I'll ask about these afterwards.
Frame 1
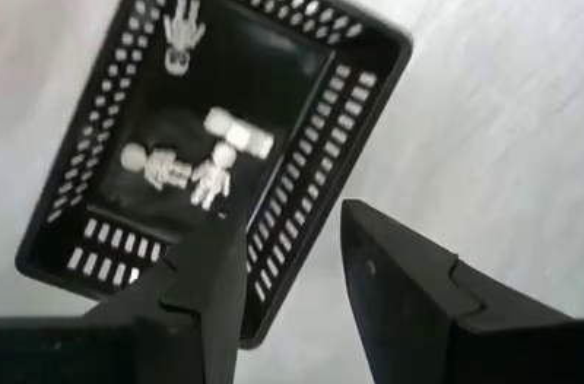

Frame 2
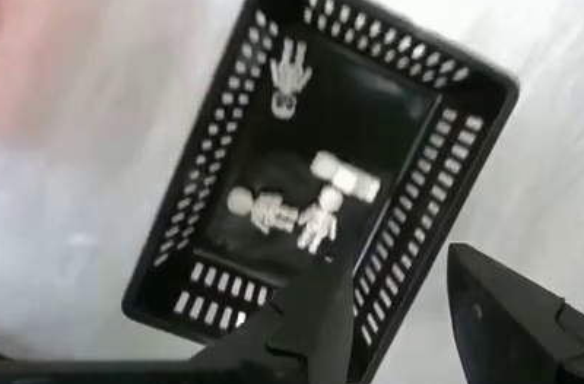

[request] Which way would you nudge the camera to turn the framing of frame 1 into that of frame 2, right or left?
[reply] left
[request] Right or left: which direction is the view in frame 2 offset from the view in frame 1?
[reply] left
